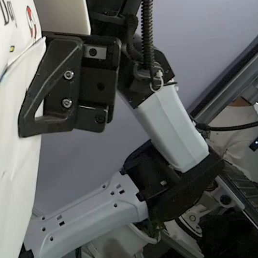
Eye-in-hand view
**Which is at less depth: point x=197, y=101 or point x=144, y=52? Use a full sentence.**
When point x=197, y=101 and point x=144, y=52 are compared by distance to the camera, the closer is point x=144, y=52.

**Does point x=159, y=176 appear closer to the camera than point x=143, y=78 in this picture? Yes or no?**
No

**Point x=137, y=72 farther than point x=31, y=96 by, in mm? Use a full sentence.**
The distance from the camera to point x=137, y=72 exceeds that to point x=31, y=96 by 155 mm.

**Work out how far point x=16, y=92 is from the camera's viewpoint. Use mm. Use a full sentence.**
In camera coordinates, point x=16, y=92 has a depth of 153 mm.

